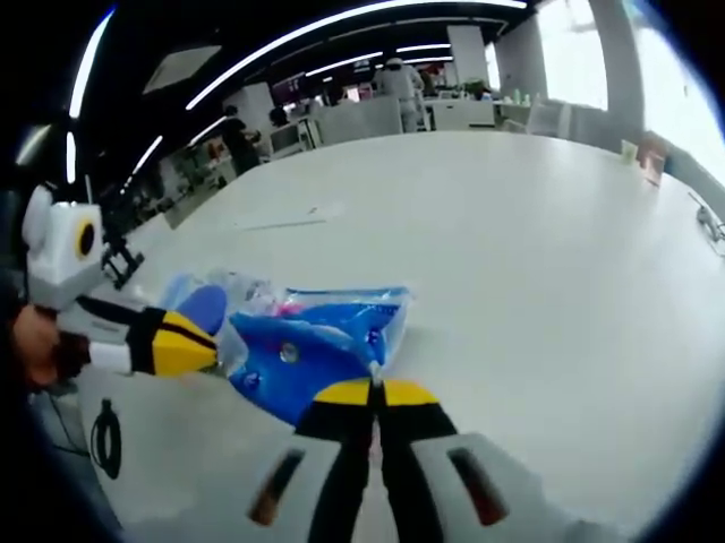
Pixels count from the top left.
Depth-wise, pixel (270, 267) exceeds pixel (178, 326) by 152 mm.
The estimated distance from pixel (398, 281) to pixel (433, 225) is 96 mm.
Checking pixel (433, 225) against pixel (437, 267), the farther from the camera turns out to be pixel (433, 225).
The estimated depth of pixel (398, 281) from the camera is 216 mm.
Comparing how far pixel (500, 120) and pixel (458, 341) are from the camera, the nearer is pixel (458, 341).
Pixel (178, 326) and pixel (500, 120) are 5681 mm apart.
